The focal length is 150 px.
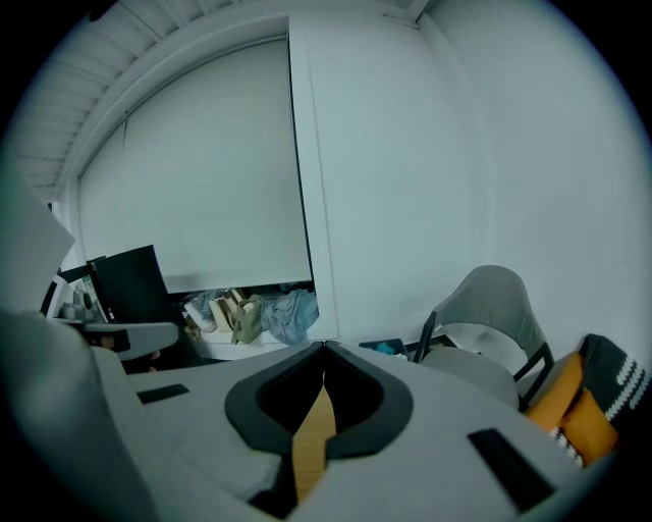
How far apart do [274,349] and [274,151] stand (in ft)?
4.180

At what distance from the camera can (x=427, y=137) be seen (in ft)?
2.041

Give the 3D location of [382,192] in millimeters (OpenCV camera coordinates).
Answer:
(282, -358, 711)

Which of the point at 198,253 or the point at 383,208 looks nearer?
the point at 383,208

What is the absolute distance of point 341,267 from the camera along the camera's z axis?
807mm

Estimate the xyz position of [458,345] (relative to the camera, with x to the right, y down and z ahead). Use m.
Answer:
(0.978, 0.602, 0.852)

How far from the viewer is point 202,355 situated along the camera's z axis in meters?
0.949

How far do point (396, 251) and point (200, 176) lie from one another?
1339mm

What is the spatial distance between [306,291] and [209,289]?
2.434 ft

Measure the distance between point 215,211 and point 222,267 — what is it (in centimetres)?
38.4

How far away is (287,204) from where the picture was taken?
0.891 meters

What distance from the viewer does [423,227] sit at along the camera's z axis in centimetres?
76.8

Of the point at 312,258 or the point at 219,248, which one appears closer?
the point at 312,258

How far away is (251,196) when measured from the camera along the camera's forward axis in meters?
0.860

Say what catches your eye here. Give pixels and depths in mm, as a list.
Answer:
- white roller blind (203,184): 806 mm

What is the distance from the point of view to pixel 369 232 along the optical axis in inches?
30.14

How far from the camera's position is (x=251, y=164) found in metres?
0.807

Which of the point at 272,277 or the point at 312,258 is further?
the point at 272,277
